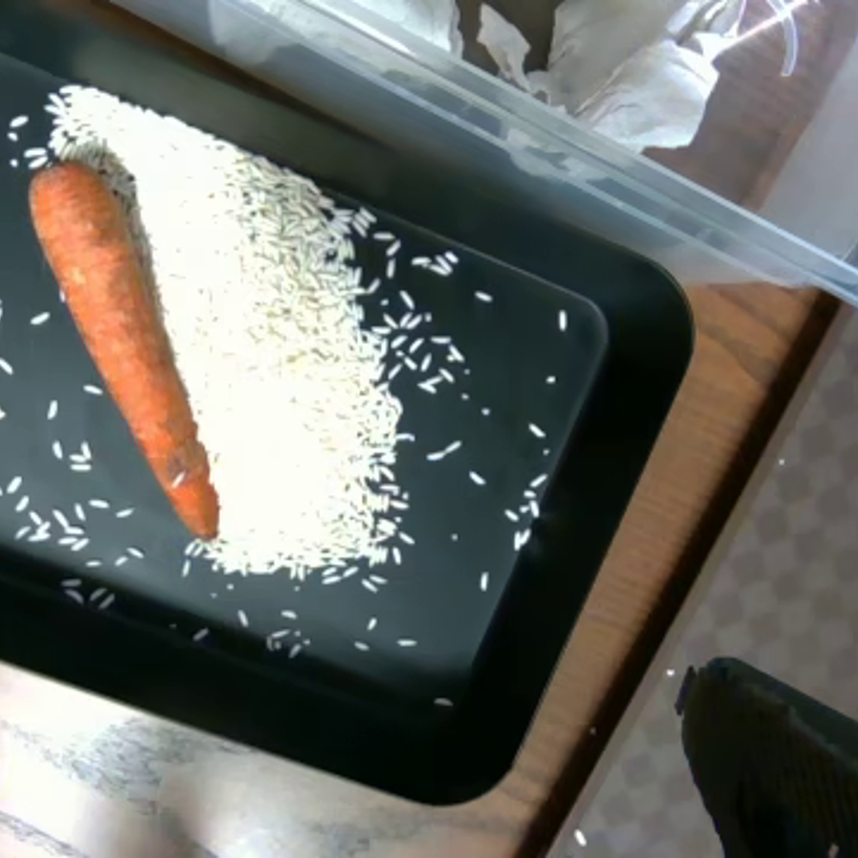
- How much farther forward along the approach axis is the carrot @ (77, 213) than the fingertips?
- 0.169 m
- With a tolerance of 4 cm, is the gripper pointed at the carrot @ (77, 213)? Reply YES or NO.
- NO
